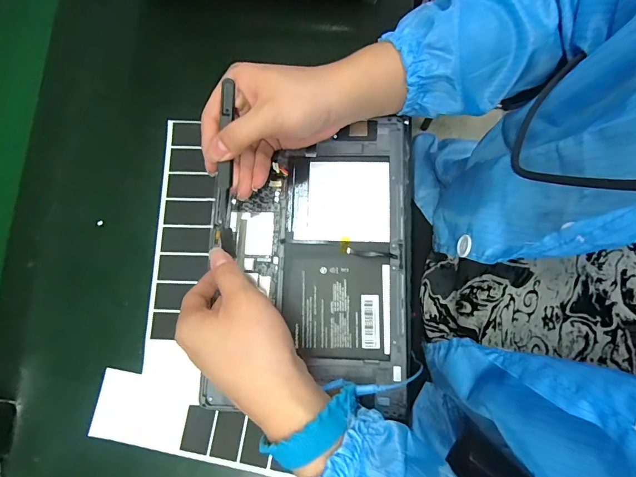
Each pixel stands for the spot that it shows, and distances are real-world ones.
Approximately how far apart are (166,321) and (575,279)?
1.084ft

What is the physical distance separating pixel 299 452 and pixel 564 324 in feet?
0.635

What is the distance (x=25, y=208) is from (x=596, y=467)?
48.5 centimetres

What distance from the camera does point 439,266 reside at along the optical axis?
430mm

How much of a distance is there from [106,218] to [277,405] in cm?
26.8

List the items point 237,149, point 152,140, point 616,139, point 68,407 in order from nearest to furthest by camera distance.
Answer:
point 616,139 → point 237,149 → point 68,407 → point 152,140

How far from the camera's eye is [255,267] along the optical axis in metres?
0.328

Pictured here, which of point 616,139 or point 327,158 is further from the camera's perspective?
point 327,158

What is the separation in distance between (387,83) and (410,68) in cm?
2.1

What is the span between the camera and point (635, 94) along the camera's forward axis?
0.201m

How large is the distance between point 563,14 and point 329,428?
0.345m

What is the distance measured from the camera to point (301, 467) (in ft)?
0.704

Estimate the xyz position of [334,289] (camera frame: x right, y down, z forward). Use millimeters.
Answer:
(14, 43, 319)

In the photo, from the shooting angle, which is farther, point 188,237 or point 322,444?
point 188,237

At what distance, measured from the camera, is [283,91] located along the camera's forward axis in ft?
0.905

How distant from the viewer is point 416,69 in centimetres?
29.7

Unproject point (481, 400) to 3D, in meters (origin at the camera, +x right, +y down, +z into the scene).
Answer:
(0.124, 0.123, 0.285)

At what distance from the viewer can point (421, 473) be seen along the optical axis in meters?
0.238

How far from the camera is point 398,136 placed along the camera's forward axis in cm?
34.2

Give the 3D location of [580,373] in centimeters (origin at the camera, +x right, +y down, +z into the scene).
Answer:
(14.2, 7.3, 20.4)

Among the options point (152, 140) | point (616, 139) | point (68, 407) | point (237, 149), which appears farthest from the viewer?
point (152, 140)

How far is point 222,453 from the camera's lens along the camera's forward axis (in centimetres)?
32.7

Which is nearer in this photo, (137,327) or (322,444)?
(322,444)
